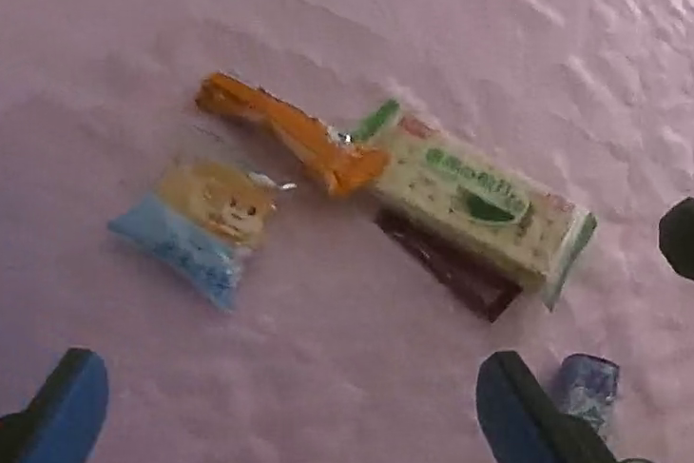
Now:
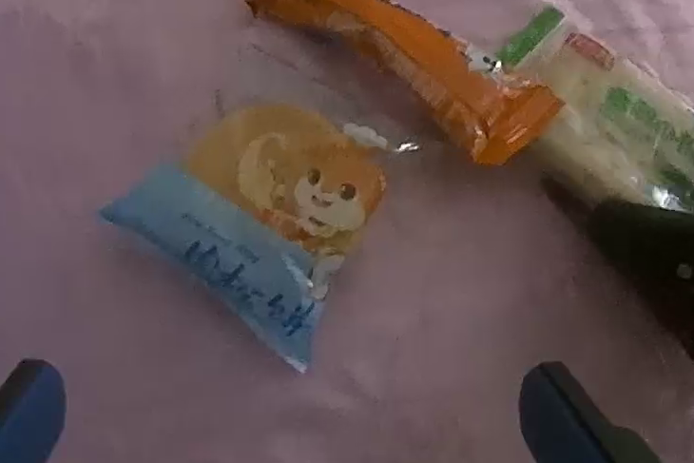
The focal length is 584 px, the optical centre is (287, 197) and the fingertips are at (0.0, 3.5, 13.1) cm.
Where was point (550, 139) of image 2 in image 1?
[383, 182]
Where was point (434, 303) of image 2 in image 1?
[308, 278]
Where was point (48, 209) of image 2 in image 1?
[69, 224]
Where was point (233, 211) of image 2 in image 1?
[186, 222]
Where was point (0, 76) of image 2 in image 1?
[30, 141]
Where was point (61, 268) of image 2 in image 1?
[78, 260]
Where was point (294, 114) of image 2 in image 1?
[221, 167]
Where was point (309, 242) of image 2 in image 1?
[229, 239]
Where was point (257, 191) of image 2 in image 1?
[200, 210]
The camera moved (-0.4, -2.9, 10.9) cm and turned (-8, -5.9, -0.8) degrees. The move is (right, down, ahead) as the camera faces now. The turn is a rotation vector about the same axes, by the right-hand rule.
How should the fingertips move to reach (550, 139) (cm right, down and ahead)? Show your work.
Match in image 1: (383, 182)
Lens distortion: too large to triangulate
Estimated depth ≈ 16.5 cm
Right of the camera ≈ 8.0 cm
Down from the camera ≈ -1.8 cm
Offset = (right, down, depth) - fingertips = (8.0, -1.8, 16.5) - (0.0, 3.5, 13.1) = (8.0, -5.3, 3.4) cm
Between the fingers? no
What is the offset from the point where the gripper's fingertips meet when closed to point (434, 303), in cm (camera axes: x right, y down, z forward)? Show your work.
Match in image 1: (308, 278)
Lens distortion: small
Corrected for the turn = (308, 278) rotated by (8, 5.9, 0.8) degrees = (368, 197)
Shift in y = 197 - 303 = -106 px
Pixels from centre = 197 - 197 = 0 px
Depth = (focal length · move down - pixels from centre · move ahead) / shift = (584 · (-2.9) - 0 · 10.9) / (-106) = (-1693.6 - 0) / (-106) = -1693.6 / (-106) = 16.0 cm
Right of the camera ≈ 4.2 cm
Down from the camera ≈ 3.0 cm
Offset = (right, down, depth) - fingertips = (4.2, 3.0, 16.0) - (0.0, 3.5, 13.1) = (4.2, -0.5, 2.9) cm
Between the fingers? no
